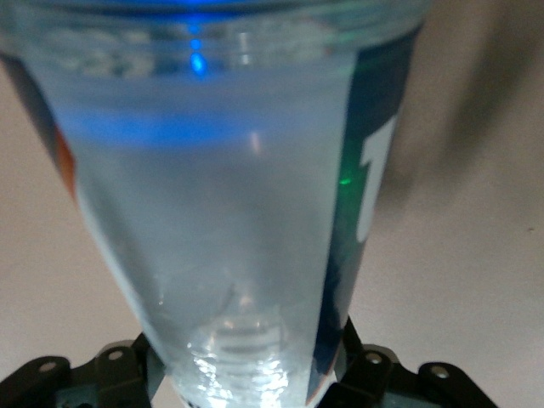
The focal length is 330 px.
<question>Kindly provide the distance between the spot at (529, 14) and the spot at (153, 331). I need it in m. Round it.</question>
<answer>My estimate is 0.16 m.</answer>
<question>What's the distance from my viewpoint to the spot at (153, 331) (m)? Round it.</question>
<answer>Looks like 0.13 m.</answer>
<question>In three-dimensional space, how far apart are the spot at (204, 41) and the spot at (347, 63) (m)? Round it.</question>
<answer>0.04 m or so.</answer>
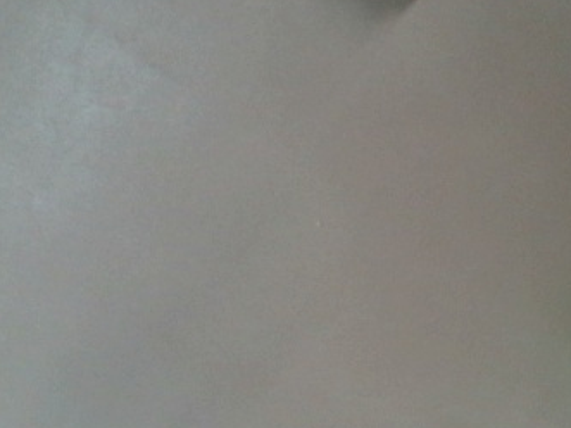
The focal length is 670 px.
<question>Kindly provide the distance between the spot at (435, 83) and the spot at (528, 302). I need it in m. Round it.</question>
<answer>My estimate is 0.21 m.</answer>
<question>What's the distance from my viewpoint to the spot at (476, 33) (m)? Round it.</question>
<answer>Looks like 0.45 m.</answer>
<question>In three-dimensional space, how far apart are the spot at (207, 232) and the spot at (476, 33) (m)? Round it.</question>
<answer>0.24 m or so.</answer>
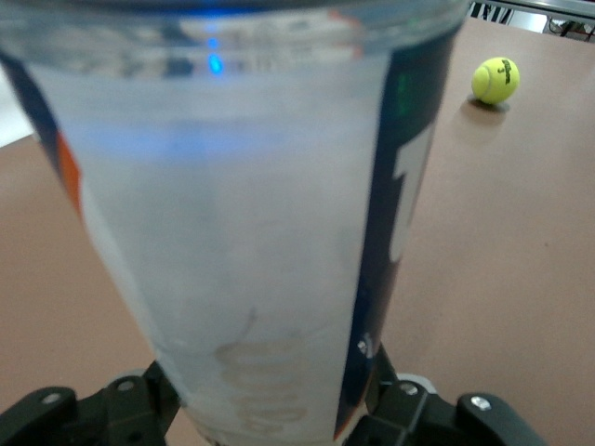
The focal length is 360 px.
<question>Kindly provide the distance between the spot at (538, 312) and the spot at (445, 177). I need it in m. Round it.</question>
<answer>My estimate is 0.19 m.</answer>
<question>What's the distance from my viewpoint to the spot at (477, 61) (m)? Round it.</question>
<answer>Looks like 0.75 m.</answer>
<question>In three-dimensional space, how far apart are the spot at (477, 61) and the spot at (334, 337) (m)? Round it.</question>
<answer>0.83 m or so.</answer>
